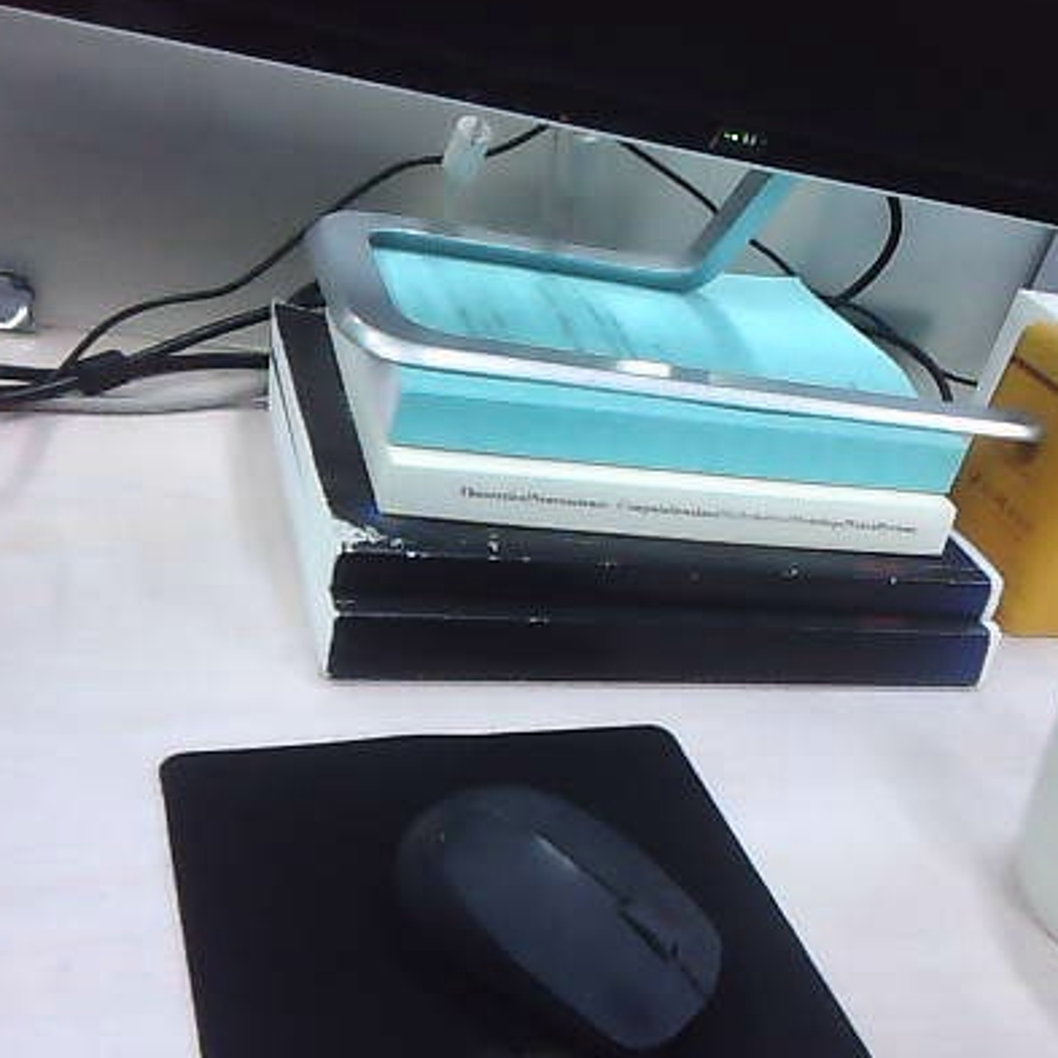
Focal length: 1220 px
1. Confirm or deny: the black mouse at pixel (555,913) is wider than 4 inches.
no
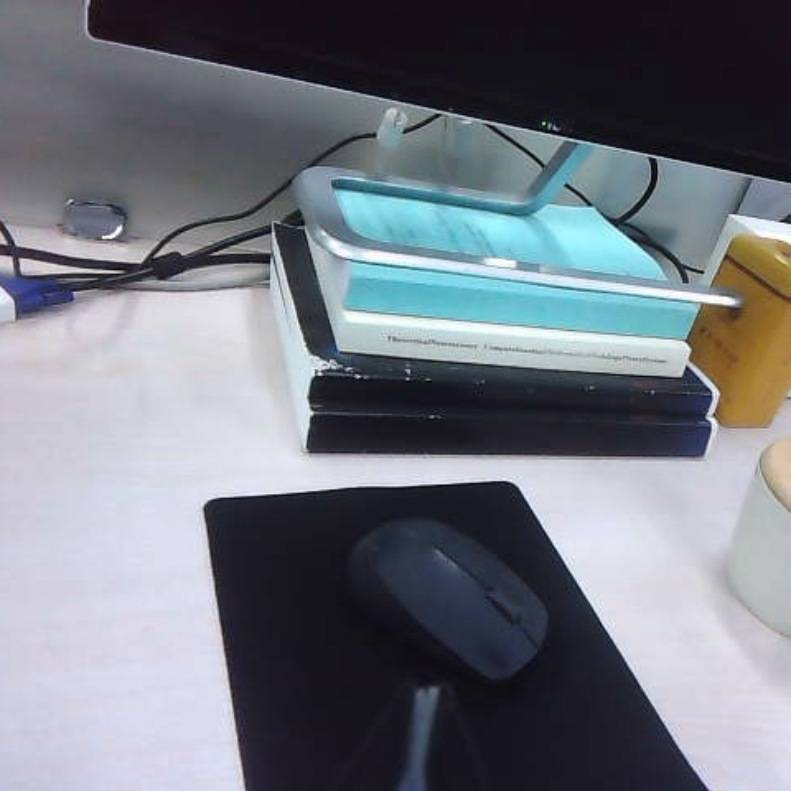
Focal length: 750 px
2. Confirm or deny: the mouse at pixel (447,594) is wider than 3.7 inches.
no
